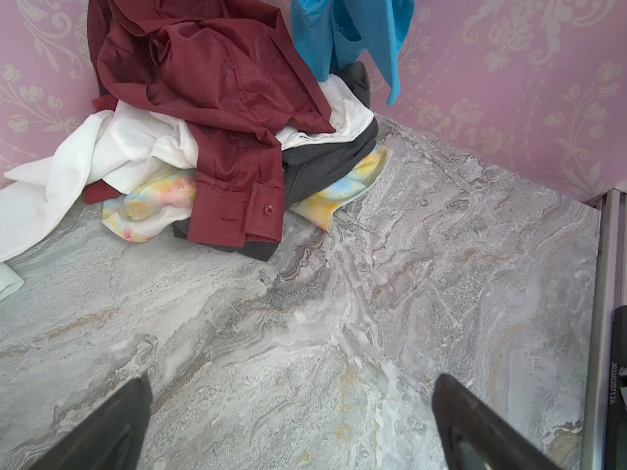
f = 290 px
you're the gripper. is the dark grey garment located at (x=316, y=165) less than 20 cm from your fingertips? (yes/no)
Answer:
No.
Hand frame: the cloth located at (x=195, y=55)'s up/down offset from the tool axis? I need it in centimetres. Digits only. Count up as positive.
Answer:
+10.0
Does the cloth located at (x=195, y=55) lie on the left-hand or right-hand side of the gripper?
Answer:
left
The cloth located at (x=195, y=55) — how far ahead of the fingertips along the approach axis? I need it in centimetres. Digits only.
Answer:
31.9
